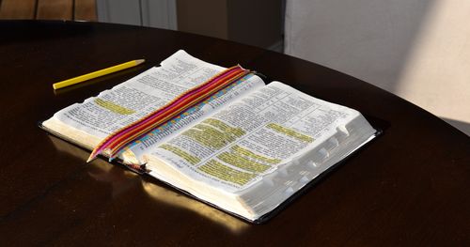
Where along the depth axis is the open bible near column 219, row 135, counting from the camera? A rough figure will do. Answer in a sentence.

By my estimate, the open bible near column 219, row 135 is 4 ft from the camera.

What's the depth to the yellow pencil near column 97, row 73? A rough figure will do. Answer in a sentence.

The depth of the yellow pencil near column 97, row 73 is 5 ft.

Is the open bible near column 219, row 135 the larger one, or is the yellow pencil near column 97, row 73? Answer in a sentence.

Regardless of how they appear in the image, the bigger of the open bible near column 219, row 135 and the yellow pencil near column 97, row 73 is the open bible.

